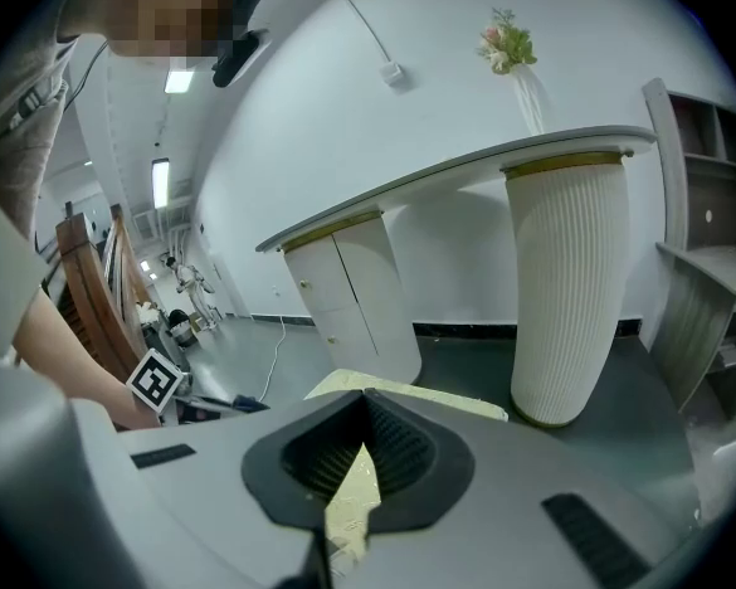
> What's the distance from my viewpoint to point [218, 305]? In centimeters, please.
375.7 cm
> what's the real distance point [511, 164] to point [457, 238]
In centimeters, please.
54.1 cm
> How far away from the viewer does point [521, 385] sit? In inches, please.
18.9 in
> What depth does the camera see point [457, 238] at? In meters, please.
0.785 m
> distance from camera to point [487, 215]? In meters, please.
0.679 m
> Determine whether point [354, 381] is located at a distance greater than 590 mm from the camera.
No
